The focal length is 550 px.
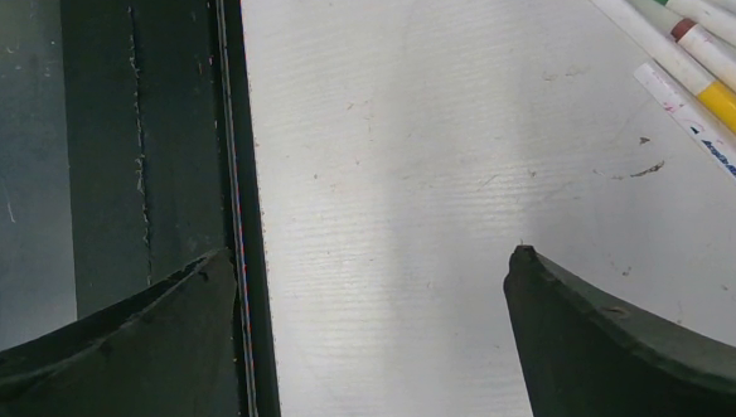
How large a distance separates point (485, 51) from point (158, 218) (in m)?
0.25

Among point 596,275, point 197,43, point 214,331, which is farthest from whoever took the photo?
point 197,43

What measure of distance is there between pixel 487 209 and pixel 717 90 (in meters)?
0.13

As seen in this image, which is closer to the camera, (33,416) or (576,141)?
(33,416)

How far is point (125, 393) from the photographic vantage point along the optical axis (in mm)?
86

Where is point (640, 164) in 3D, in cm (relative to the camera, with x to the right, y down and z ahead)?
(14.7, -2.4, 29.0)

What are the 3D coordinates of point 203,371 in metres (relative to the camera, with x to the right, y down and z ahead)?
(-0.038, 0.037, 0.125)

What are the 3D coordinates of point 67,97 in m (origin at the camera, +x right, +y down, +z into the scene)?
(-0.228, -0.084, 0.411)

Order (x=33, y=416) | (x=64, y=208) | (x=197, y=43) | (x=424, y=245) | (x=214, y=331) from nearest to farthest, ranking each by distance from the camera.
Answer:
(x=33, y=416), (x=214, y=331), (x=424, y=245), (x=197, y=43), (x=64, y=208)

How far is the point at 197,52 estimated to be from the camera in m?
0.38

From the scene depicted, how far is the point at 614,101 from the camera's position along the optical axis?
0.29 meters

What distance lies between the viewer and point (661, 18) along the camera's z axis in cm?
28.6

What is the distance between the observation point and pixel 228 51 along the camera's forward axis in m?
0.37

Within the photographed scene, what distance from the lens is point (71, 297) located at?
407 mm

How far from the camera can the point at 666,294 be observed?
286mm

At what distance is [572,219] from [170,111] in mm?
276

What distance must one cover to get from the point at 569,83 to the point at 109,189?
1.056 ft

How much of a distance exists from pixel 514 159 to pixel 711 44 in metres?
0.11

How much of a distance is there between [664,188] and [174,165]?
0.31m

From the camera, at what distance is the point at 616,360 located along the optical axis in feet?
0.28

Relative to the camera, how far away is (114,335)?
0.285ft

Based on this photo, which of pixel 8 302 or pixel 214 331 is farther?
pixel 8 302

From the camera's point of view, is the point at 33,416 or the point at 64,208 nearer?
the point at 33,416
